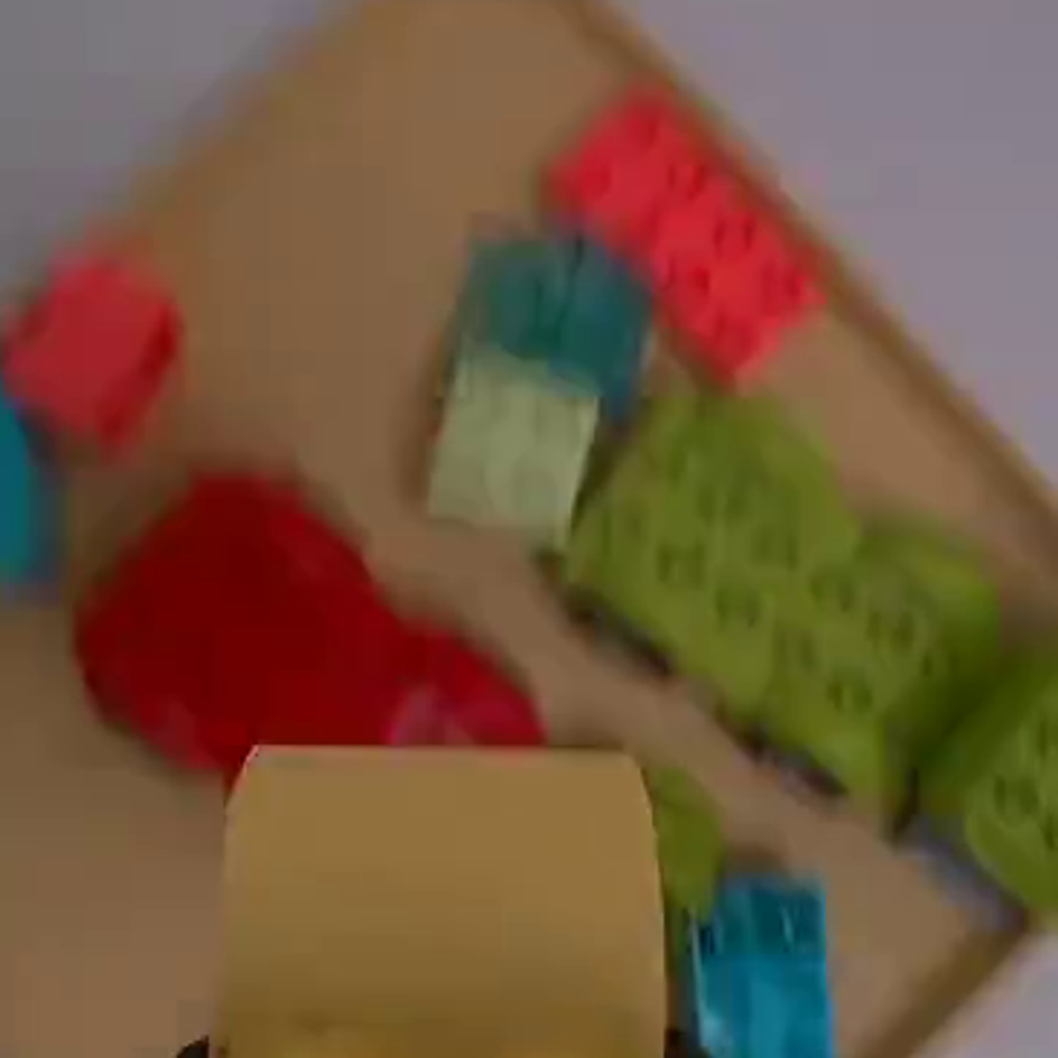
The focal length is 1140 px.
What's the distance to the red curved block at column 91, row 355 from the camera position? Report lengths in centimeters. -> approximately 22.4 cm
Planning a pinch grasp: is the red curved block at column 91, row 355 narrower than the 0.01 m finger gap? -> no
